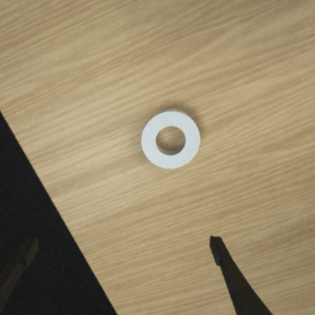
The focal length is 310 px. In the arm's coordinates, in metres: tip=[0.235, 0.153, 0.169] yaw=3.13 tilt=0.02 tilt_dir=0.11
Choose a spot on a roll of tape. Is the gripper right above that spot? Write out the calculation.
Roll of tape: pixel (177, 154)
Going straight down, the gripper lands at: (138, 134)
Gap right in the image ≈ 0.042 m
Gap up in the image ≈ -0.017 m
Image right, in the arm's axes = (cos(yaw), sin(yaw)) = (cos(3.13), sin(3.13)) = (-1.000, 0.012)
Image up, in the arm's axes = (-sin(yaw), cos(yaw)) = (-0.012, -1.000)
Move = gap right × image right + gap up × image up = 0.042 × (-1.000, 0.012) + (-0.017) × (-0.012, -1.000) = (-0.042, 0.018) m
New position = tip + move = (0.235, 0.153) + (-0.042, 0.018) = (0.193, 0.171) m
Distance to move = √((-0.042)² + 0.018²) = 0.046 m
Lined up (within 0.02 m)? 0.046 ≥ 0.02, so no
